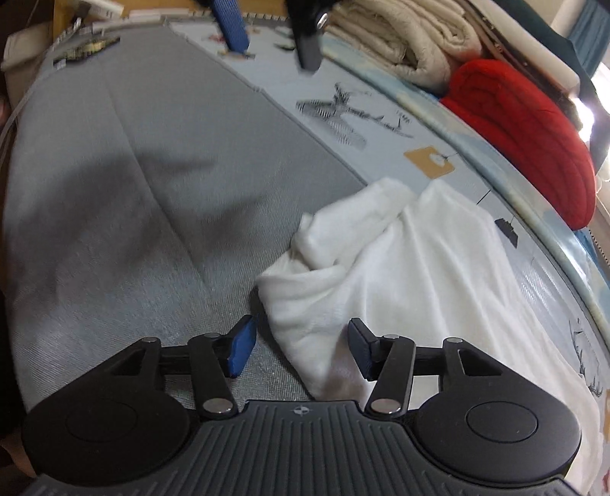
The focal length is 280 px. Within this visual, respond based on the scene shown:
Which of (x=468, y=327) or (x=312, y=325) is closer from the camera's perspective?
(x=312, y=325)

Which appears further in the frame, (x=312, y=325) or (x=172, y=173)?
(x=172, y=173)

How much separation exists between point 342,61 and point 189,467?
2.585 feet

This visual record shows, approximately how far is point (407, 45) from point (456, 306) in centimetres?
83.6

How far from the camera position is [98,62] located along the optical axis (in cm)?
31.6

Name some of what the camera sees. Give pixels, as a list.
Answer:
- garment (400, 275)

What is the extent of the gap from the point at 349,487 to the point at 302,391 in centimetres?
11.9

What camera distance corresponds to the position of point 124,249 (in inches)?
6.46

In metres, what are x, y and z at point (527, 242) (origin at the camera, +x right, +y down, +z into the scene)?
(0.399, -0.027, 0.393)

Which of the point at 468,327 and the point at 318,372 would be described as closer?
the point at 318,372

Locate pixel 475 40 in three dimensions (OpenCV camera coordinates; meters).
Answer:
(0.517, -0.651, 0.549)

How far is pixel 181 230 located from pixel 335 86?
439 millimetres

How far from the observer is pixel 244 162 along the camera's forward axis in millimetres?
252

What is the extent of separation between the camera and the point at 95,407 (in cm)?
4.7

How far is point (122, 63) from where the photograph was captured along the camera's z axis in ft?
1.067

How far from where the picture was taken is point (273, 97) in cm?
35.5

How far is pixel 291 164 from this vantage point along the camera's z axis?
0.887ft

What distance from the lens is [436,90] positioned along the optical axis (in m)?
0.714
